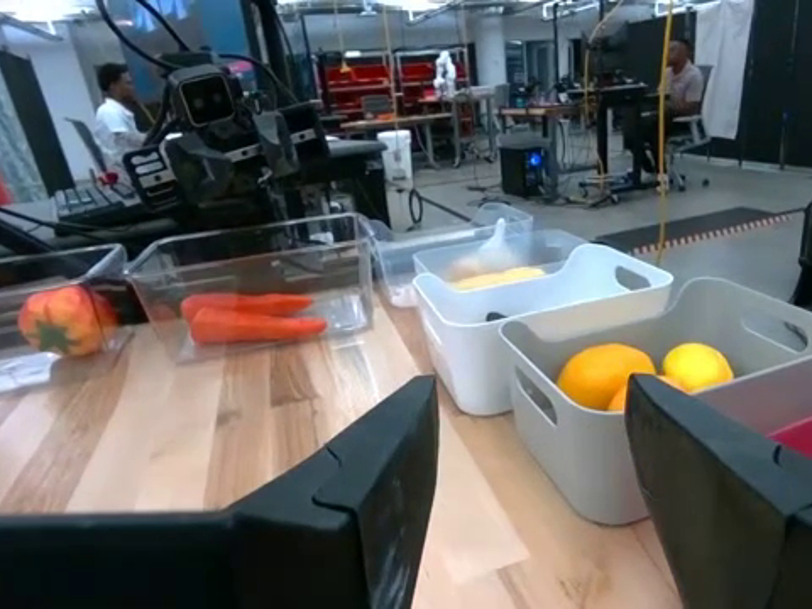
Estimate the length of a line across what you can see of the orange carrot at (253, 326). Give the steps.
Real size ≈ 13.4 cm
Opposite edges: (190, 326), (325, 326)
Size in pixels = 325 − 190 = 135 px
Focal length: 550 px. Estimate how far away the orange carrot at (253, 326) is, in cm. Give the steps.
Depth = focal length × real size / size in pixels = 550 × 13.4 / 135 = 54.6 cm
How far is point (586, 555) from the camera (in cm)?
28.8
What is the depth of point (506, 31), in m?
4.99
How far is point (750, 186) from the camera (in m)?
5.24
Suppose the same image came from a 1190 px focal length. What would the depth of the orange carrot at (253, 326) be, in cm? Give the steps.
Depth = focal length × real size / size in pixels = 1190 × 13.4 / 135 = 118.1 cm
